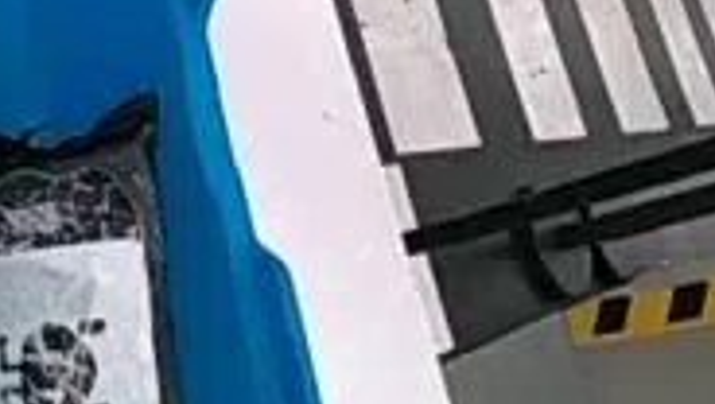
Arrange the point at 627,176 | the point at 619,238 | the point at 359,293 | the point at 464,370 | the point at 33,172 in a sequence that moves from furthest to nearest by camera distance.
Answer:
the point at 619,238, the point at 464,370, the point at 627,176, the point at 359,293, the point at 33,172

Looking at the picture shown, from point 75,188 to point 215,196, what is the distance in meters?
0.05

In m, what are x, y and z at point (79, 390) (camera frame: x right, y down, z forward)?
(-0.070, 0.047, 0.210)

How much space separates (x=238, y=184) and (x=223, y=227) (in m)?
0.02

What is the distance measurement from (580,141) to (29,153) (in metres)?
2.69

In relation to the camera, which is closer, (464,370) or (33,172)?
(33,172)

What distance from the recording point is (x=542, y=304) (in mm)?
2250

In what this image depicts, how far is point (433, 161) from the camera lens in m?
2.02

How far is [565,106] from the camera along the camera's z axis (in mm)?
2768

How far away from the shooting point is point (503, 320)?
6.781ft

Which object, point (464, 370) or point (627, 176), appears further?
point (464, 370)

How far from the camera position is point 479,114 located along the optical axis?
7.458ft

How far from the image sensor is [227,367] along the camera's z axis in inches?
9.65

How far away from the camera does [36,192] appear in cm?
21.2

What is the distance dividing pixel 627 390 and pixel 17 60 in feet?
7.22

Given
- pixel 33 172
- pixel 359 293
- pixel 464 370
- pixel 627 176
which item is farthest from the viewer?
pixel 464 370

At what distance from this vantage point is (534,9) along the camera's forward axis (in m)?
2.80

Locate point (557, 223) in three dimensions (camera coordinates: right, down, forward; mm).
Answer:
(532, 52, 2389)

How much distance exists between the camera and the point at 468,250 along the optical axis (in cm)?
203.6

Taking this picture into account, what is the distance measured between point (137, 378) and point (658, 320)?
2.15m

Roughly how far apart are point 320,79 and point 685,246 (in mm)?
3010

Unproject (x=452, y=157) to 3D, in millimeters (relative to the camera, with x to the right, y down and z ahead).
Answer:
(223, -113, 2096)
